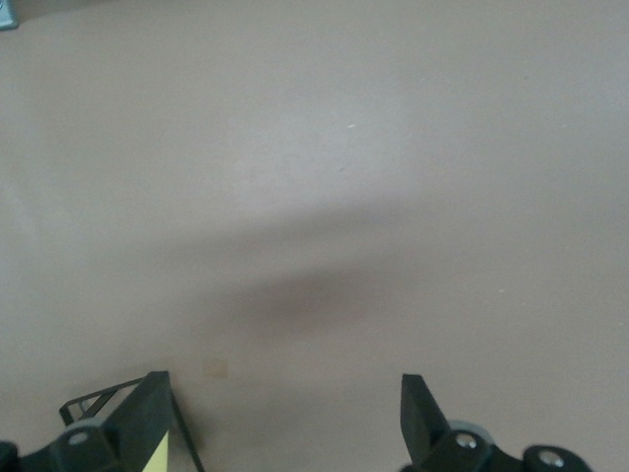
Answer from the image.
**Distance from point column 164, row 199 to point column 490, row 299? In cm, please. Digits only.**
40

**Give the depth of point column 528, row 294 relative to the camera. In cm, please. Digits only.**
46

**What distance separates point column 164, row 199 from the camera? In cm, please. Digits only.**
44

**quick check: point column 440, row 444 or point column 461, row 141 closer to cam?**
point column 440, row 444

